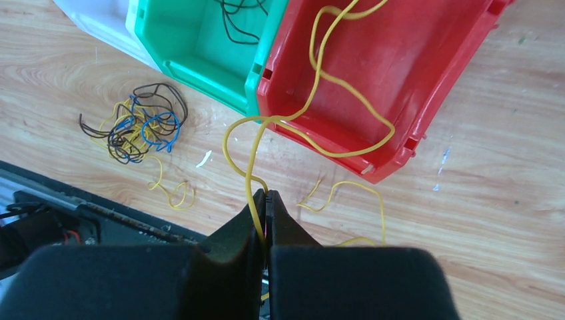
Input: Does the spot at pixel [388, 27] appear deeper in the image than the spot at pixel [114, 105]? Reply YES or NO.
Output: NO
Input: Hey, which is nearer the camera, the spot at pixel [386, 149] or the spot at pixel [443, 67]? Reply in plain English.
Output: The spot at pixel [443, 67] is closest.
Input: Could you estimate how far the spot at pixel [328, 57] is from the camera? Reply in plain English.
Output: Roughly 26.6 cm.
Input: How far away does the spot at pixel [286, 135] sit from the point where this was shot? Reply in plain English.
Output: Estimated at 26.9 cm.
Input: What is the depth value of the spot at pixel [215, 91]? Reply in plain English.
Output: 27.5 cm.
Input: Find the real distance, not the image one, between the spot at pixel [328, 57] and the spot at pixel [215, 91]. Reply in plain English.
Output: Best guess: 11.1 cm.
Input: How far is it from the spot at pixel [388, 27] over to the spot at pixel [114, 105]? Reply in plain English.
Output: Somewhere around 34.4 cm.
